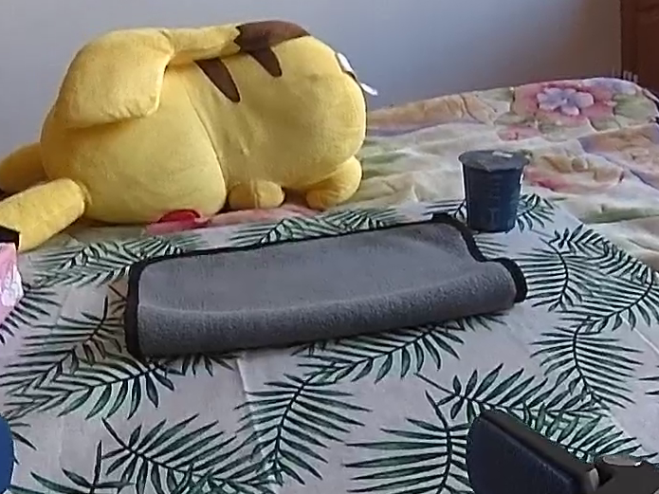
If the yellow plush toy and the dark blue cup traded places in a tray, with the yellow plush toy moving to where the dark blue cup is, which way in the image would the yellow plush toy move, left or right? right
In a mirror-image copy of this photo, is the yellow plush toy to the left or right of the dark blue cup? right
